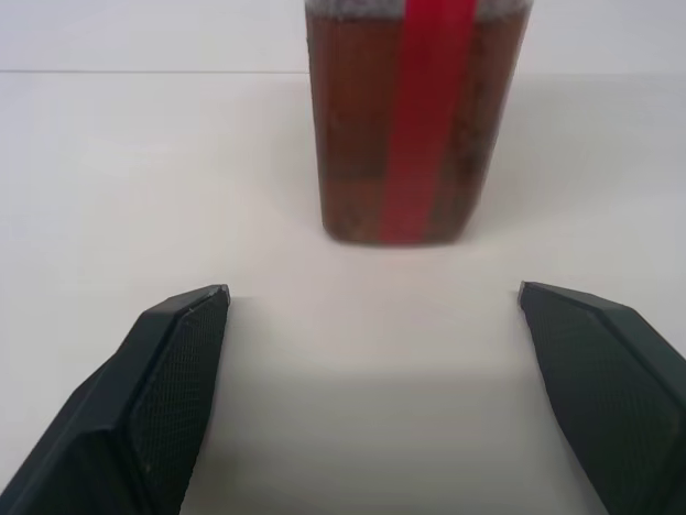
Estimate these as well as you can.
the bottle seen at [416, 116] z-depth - 8.9 cm
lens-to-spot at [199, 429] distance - 7.8 cm
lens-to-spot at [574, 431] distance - 7.7 cm
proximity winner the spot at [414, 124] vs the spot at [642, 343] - the spot at [642, 343]
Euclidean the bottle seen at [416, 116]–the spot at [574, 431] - 6.7 cm
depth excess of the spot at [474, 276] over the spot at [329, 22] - 3.5 cm
